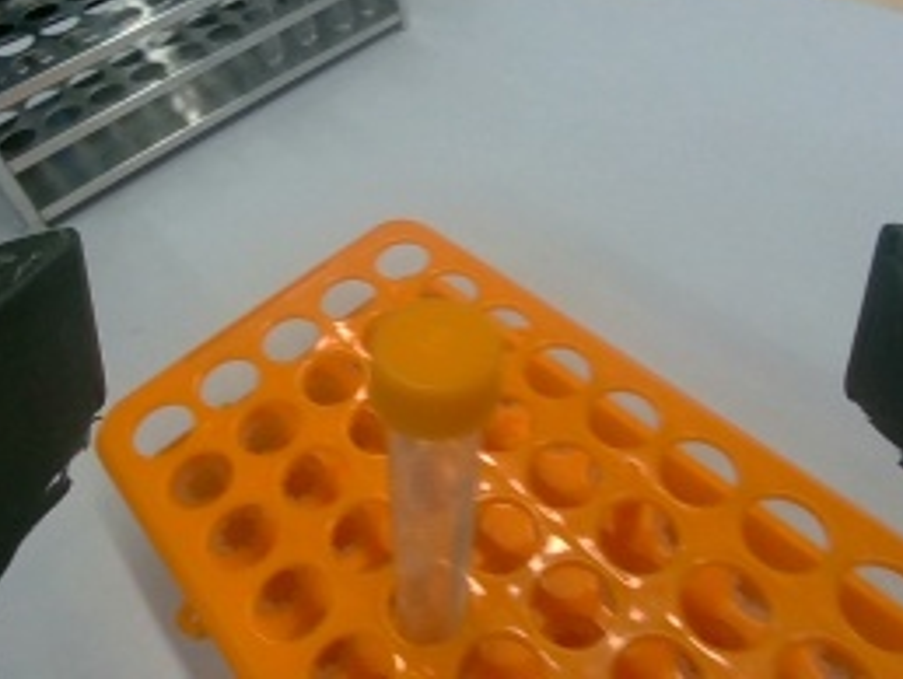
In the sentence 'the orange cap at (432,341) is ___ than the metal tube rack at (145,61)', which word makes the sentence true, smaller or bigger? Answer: smaller
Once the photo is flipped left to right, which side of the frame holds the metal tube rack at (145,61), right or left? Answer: right
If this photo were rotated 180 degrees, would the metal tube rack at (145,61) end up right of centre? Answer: yes
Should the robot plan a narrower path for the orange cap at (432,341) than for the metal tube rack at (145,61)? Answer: yes
